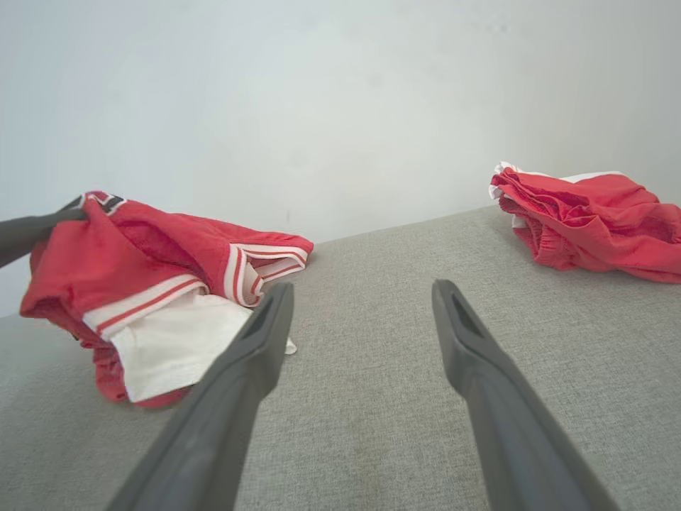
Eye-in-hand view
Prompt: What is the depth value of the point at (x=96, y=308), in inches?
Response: 8.9 inches

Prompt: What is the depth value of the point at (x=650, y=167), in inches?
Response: 21.7 inches

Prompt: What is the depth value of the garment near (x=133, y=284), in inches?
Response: 9.7 inches

